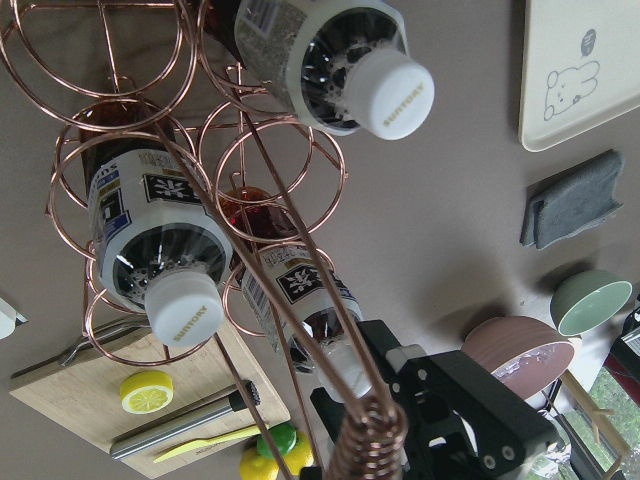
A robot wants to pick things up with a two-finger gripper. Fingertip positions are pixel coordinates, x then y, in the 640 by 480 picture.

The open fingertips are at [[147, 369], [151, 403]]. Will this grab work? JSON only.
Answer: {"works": true}

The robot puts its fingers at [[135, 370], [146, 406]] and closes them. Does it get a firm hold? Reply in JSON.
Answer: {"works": true}

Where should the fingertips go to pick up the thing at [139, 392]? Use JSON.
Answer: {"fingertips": [[111, 394], [181, 381]]}

